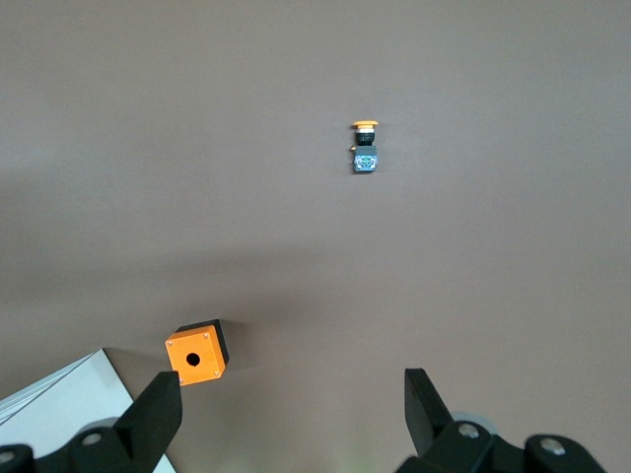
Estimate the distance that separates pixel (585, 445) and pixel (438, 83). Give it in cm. About 69.0 cm.
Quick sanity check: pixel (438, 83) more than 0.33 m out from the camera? yes
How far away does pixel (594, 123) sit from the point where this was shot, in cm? About 60.5 cm.
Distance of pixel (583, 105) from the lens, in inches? 23.7 in from the camera.
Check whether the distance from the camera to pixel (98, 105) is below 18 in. no
